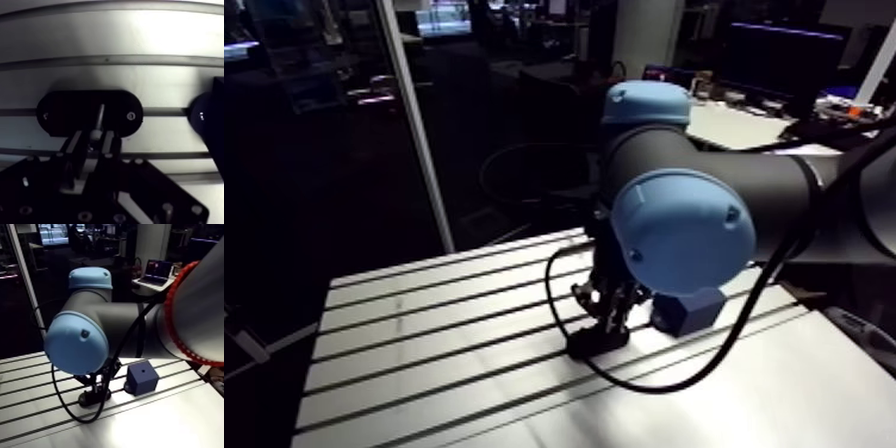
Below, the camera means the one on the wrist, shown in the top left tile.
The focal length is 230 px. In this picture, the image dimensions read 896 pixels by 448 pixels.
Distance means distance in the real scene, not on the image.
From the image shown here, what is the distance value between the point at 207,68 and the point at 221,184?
0.439ft

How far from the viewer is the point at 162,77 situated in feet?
0.664

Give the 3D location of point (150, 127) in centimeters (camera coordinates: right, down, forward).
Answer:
(3.8, 1.5, 22.2)

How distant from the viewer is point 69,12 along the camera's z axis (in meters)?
0.189

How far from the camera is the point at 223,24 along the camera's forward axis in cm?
17.7

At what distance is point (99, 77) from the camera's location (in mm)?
209

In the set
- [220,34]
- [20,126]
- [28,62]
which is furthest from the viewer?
[20,126]

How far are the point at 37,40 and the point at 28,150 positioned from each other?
125 mm

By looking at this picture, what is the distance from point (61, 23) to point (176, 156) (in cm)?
17.8

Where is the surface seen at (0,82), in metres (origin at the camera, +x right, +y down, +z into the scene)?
(-0.119, -0.031, 0.220)

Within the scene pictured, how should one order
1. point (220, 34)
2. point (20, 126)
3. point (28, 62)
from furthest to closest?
1. point (20, 126)
2. point (28, 62)
3. point (220, 34)

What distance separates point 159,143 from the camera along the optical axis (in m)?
0.227

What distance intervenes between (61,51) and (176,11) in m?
0.110

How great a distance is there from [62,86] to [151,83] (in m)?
0.084

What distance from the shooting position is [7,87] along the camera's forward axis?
22.2 cm

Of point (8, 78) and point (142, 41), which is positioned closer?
point (142, 41)

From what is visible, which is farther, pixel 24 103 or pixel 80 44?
pixel 24 103

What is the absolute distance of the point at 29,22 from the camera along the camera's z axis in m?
0.195

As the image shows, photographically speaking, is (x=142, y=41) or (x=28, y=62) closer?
(x=142, y=41)

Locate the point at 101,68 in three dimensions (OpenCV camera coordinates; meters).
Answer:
(-0.010, -0.039, 0.206)

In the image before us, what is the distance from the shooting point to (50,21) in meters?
0.193

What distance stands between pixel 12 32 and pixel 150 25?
132mm

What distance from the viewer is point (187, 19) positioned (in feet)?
0.591
